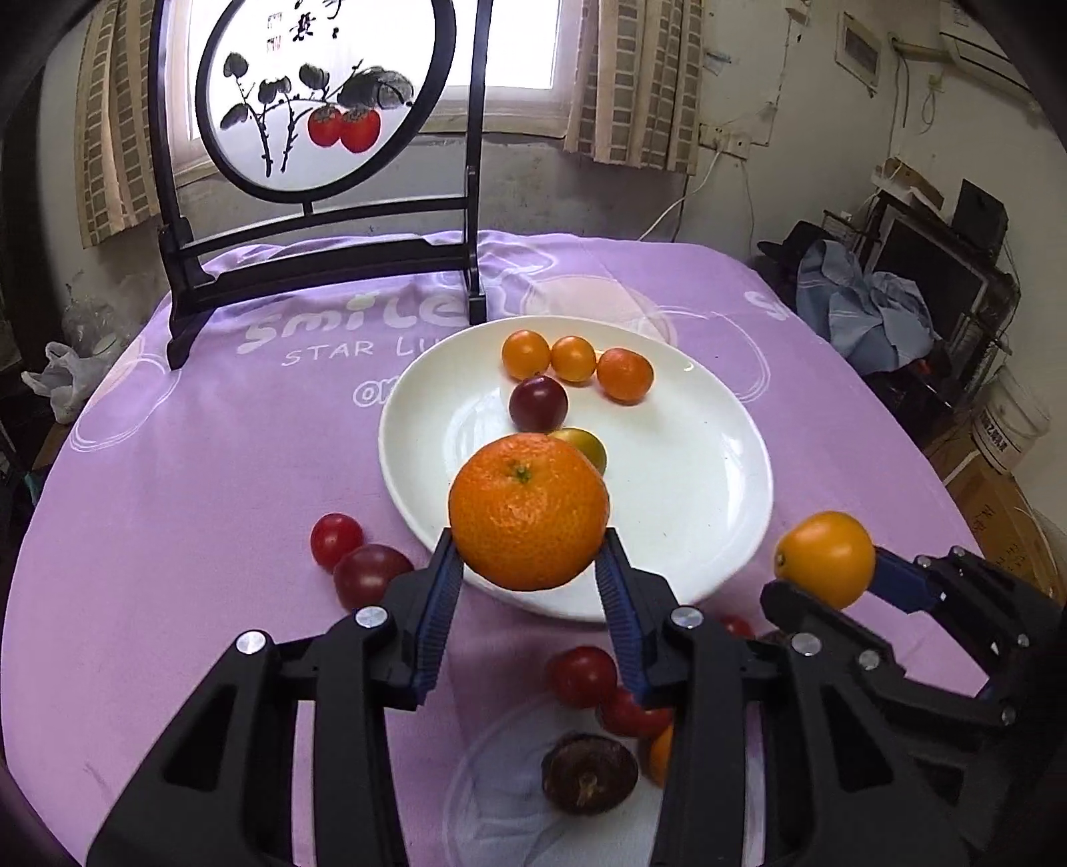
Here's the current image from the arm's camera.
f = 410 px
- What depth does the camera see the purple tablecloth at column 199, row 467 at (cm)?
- 23 cm
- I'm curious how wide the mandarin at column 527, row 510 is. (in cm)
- 4 cm
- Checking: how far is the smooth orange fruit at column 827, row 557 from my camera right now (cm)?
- 10 cm
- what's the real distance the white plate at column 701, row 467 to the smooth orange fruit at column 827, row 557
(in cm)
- 17 cm
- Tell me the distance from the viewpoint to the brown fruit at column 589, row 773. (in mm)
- 128 mm
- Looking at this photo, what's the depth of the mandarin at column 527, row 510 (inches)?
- 4 in
